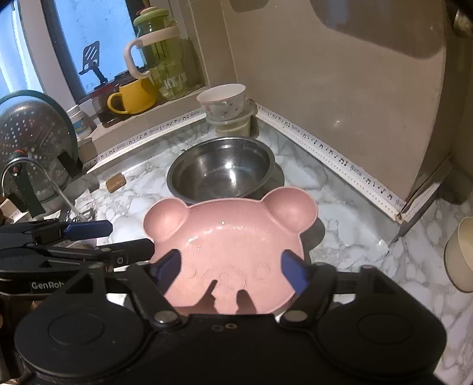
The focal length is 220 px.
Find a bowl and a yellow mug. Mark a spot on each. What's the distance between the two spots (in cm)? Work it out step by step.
Bowl: pixel (220, 167), depth ~ 45.8 cm
Yellow mug: pixel (138, 95), depth ~ 45.4 cm
Difference across the image ~ 27.3 cm
Depth difference = 45.8 - 45.4 = 0.4 cm
Straight-line distance = sqrt(difference across the image**2 + depth difference**2) = sqrt(27.3**2 + 0.4**2) = 27.3 cm
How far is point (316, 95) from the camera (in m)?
0.301
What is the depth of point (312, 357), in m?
0.040
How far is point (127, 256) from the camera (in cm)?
16.3
